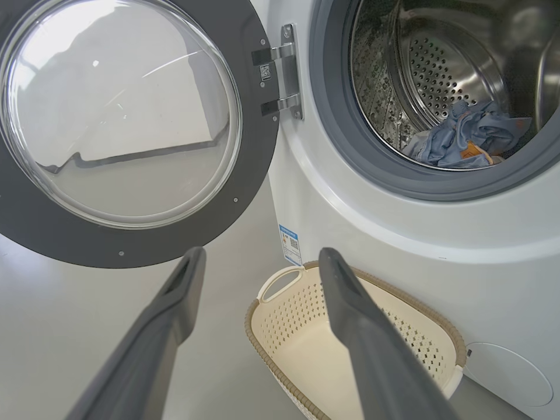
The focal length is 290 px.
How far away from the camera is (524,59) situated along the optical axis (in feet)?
1.572

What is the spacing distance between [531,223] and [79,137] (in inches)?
20.20

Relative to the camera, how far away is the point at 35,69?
285mm

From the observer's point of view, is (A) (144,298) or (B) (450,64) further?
(A) (144,298)

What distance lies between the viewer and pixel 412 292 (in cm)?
44.6

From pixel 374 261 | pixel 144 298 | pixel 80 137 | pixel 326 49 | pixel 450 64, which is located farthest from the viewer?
pixel 144 298

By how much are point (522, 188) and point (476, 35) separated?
1.225ft

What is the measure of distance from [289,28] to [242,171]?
0.217 m

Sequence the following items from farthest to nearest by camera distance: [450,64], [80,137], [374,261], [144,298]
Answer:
[144,298], [450,64], [374,261], [80,137]

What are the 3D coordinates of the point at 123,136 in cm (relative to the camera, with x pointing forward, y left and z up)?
(35.4, 20.4, 9.6)

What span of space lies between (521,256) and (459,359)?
14.9cm

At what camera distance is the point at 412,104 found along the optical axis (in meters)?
0.636

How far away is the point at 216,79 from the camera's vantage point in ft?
1.280

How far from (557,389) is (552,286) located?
146 mm

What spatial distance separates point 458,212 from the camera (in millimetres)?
359

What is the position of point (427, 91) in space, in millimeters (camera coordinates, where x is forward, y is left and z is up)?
(621, -310, 249)

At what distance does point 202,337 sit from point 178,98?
0.460m

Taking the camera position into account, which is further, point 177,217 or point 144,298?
point 144,298

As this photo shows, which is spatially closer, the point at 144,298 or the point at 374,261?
the point at 374,261

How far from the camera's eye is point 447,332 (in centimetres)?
39.7

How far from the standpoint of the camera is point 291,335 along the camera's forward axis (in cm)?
53.1

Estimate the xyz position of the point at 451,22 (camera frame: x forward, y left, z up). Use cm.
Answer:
(52.6, -31.1, 33.9)

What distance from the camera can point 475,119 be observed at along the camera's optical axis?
0.426m
